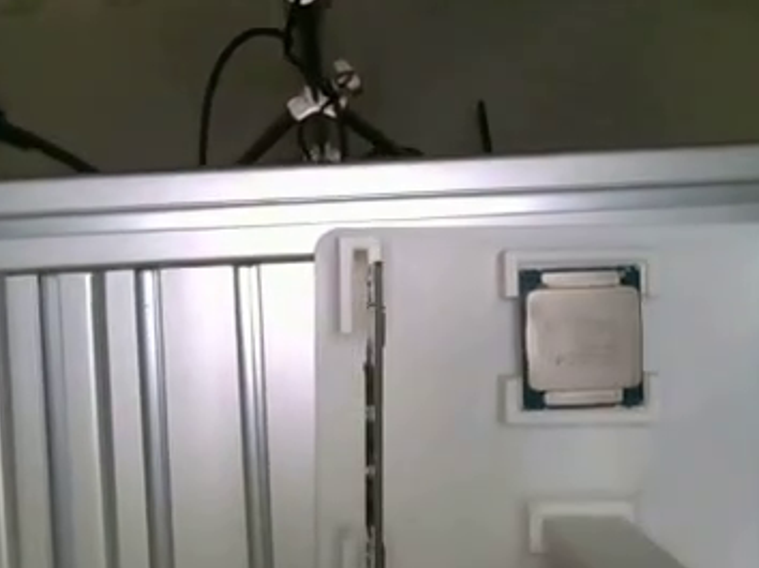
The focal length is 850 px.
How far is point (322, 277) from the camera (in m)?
0.322
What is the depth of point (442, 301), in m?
0.324
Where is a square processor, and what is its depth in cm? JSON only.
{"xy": [582, 314], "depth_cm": 31.0}
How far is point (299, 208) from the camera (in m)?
0.333
